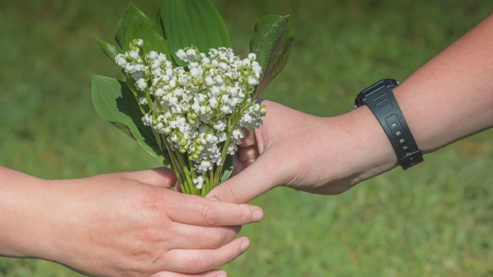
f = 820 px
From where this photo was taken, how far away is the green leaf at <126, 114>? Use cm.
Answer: Around 57.5 centimeters
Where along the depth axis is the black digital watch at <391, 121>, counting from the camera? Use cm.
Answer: Around 57.8 centimeters
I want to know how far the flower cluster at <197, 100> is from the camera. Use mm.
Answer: Around 513 millimeters
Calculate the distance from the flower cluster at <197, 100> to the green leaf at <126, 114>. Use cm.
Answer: Around 8.2 centimeters
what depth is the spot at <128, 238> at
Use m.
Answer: Around 0.548 meters
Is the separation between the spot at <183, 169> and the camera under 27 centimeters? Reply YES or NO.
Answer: NO
